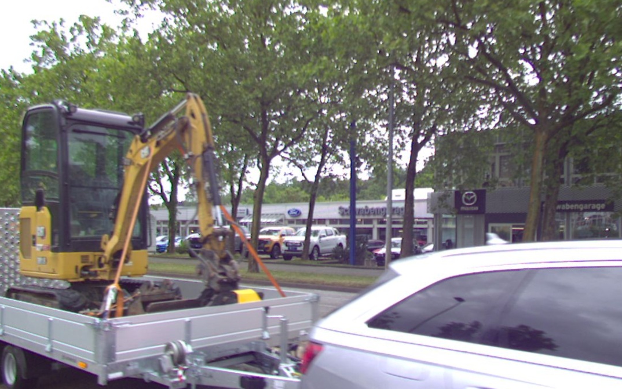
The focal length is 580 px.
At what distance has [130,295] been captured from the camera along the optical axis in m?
6.48

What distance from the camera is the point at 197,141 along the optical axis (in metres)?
5.10

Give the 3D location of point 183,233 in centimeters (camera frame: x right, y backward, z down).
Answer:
(-101, -469, 31)

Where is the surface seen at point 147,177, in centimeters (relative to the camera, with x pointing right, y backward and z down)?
(-161, -591, -16)

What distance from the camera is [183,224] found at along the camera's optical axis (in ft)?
15.4

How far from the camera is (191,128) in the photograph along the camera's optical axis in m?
5.20

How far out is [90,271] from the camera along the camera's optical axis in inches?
249

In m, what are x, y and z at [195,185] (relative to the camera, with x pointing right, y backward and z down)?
(-0.98, -5.04, -0.07)

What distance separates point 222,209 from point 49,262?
7.99ft

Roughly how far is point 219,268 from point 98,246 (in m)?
2.09

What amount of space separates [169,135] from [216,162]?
2.06ft

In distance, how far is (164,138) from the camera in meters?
5.41

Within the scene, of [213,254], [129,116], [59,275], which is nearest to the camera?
[213,254]

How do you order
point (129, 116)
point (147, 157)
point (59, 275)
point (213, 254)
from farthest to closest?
point (129, 116) → point (59, 275) → point (147, 157) → point (213, 254)

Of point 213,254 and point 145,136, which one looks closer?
point 213,254

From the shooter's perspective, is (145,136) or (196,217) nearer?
(196,217)

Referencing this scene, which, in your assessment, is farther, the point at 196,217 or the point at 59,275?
the point at 59,275

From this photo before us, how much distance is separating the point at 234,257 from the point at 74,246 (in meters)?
2.19

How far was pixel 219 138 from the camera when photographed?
522 cm

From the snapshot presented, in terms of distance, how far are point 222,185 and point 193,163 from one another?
1.04ft

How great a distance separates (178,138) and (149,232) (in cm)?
197

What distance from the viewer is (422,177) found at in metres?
27.8

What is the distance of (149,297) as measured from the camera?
22.0ft
